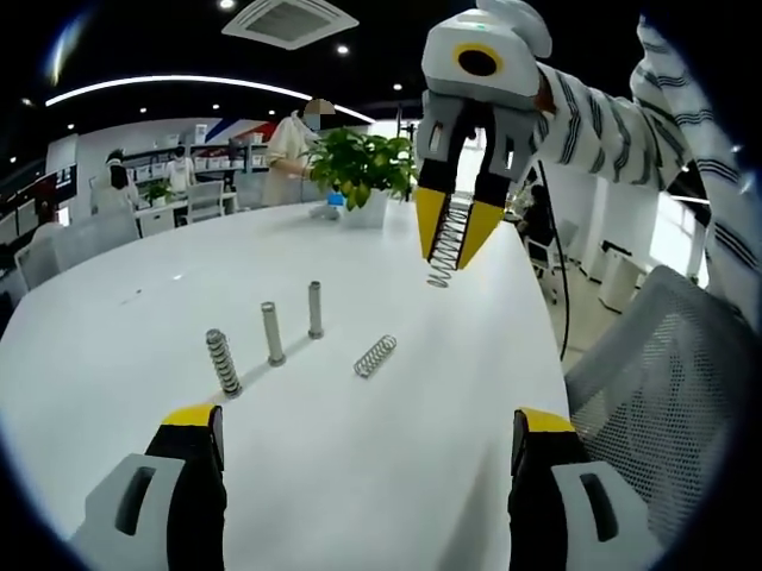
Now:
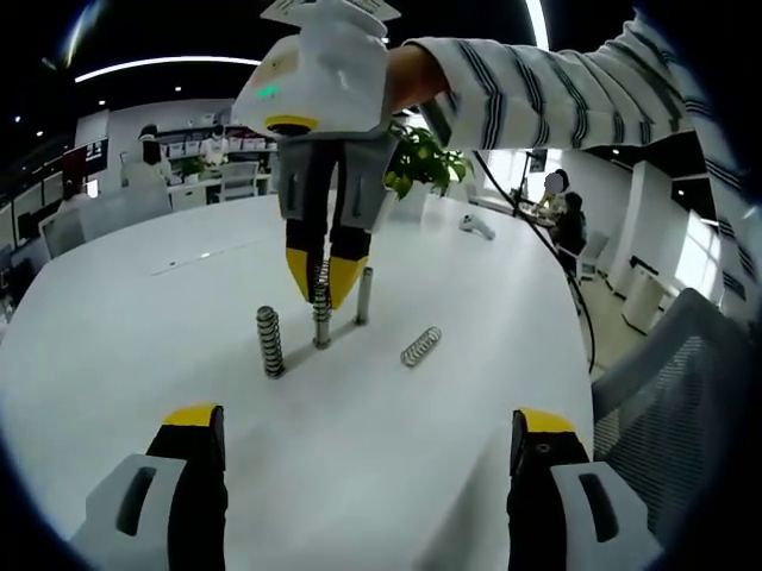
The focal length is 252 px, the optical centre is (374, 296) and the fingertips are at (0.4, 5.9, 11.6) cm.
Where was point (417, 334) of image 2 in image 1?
[371, 344]
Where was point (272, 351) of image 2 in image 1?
[226, 371]
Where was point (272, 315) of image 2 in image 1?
[219, 337]
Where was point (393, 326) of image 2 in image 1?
[348, 337]
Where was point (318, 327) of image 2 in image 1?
[271, 344]
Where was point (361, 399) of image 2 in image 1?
[315, 411]
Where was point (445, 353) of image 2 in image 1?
[402, 361]
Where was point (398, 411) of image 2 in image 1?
[352, 420]
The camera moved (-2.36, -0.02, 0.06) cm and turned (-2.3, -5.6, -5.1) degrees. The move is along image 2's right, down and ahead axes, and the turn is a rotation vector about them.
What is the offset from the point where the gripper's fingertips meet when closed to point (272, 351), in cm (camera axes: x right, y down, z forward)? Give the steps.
Same point in image 1: (226, 371)
Lens distortion: too large to triangulate
Depth ~ 16.6 cm
Right of the camera ~ -7.3 cm
Down from the camera ~ 4.0 cm
Offset = (right, down, depth) - fingertips = (-7.3, 4.0, 16.6) - (0.4, 5.9, 11.6) = (-7.7, -1.9, 5.0) cm
Would closing now pinch that exact spot? no
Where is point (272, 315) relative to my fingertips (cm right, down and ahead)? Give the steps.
Same point in image 1: (219, 337)
Lens distortion: too large to triangulate
Depth ~ 15.5 cm
Right of the camera ~ -6.7 cm
Down from the camera ~ 1.3 cm
Offset = (right, down, depth) - fingertips = (-6.7, 1.3, 15.5) - (0.4, 5.9, 11.6) = (-7.1, -4.6, 3.9) cm
Would closing now pinch that exact spot? no
